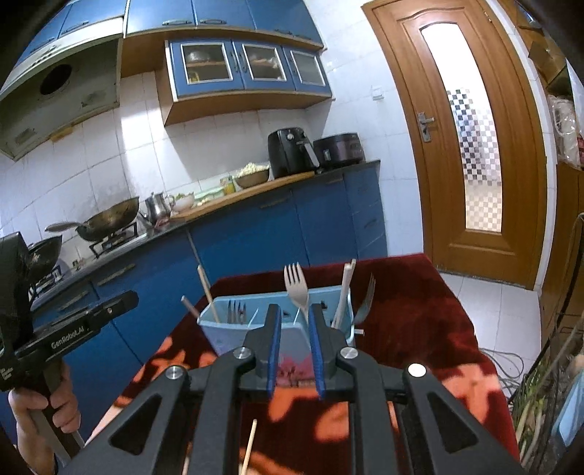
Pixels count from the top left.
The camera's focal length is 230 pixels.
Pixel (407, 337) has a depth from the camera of 10.9in.
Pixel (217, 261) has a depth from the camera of 30.2in.
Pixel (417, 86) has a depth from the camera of 34.5in.
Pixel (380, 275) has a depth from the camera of 17.5in.
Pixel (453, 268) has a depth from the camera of 47.7in.
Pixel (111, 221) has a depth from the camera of 24.2in.
